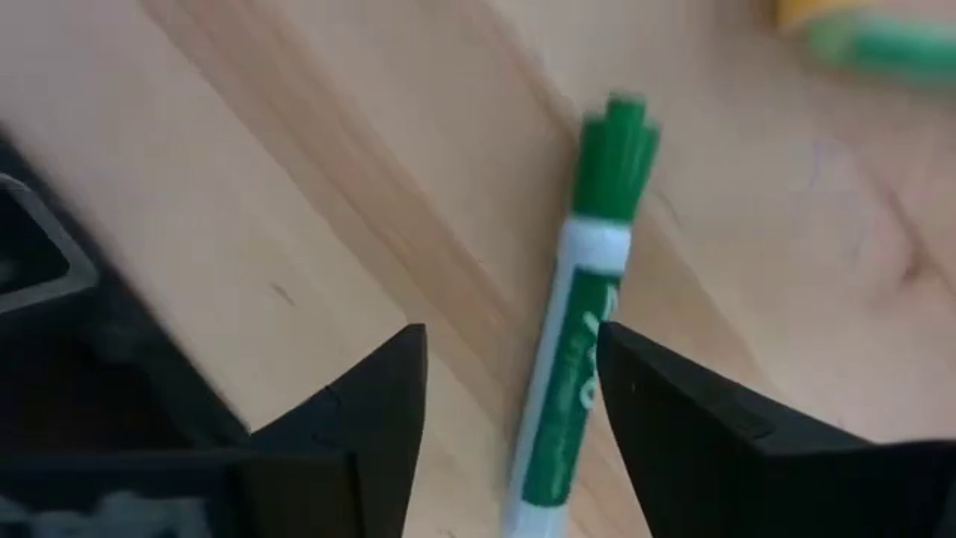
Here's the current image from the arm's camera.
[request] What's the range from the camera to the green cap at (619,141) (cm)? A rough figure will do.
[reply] Roughly 11 centimetres.
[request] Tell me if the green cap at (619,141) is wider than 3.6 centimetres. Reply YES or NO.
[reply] NO
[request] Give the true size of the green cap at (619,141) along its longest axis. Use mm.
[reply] It's about 27 millimetres long.
